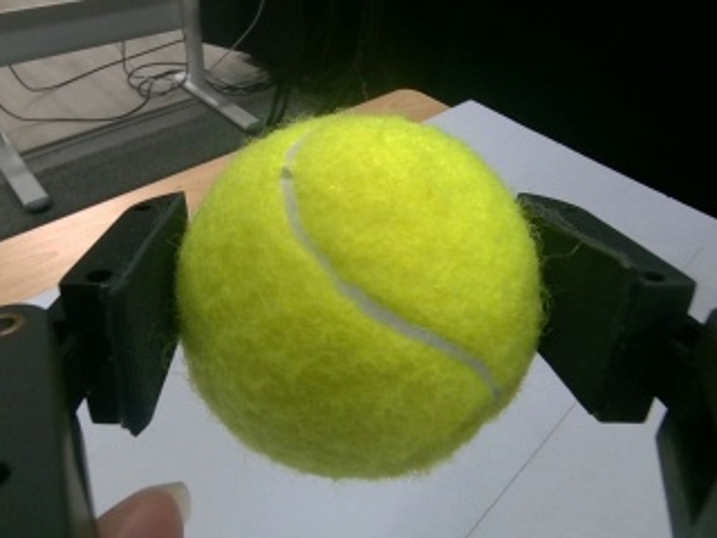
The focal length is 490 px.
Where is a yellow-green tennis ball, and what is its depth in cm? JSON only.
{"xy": [359, 290], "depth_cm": 7.4}
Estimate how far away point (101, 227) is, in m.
0.43
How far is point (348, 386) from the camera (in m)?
0.07
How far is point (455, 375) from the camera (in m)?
0.08
